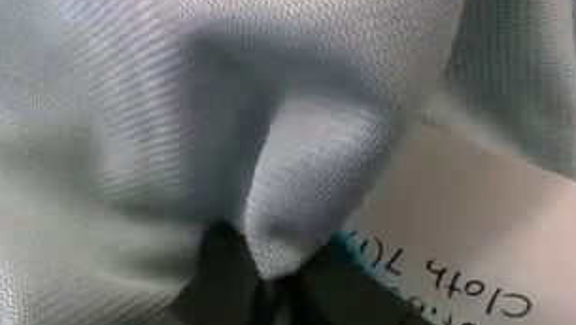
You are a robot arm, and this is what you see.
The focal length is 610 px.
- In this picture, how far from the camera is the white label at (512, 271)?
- ~9.7 centimetres
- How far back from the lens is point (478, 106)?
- ~10.2 centimetres
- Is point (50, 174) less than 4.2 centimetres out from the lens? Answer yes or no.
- no
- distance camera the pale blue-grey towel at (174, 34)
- ~8.3 centimetres
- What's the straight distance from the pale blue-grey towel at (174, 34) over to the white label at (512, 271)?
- ~6.1 centimetres
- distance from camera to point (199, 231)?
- ~9.9 centimetres
